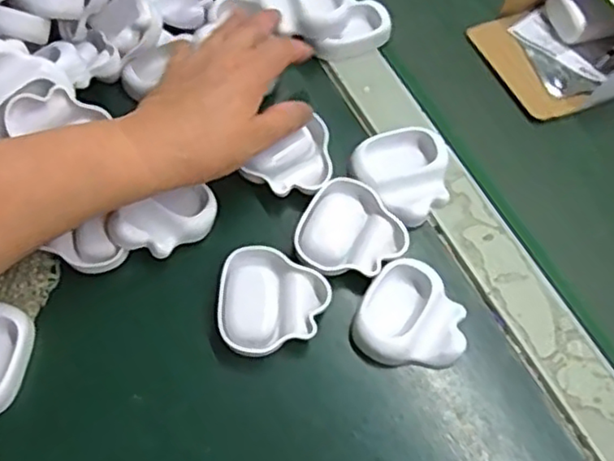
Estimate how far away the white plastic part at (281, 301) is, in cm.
37.2
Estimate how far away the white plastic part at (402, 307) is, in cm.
36.6
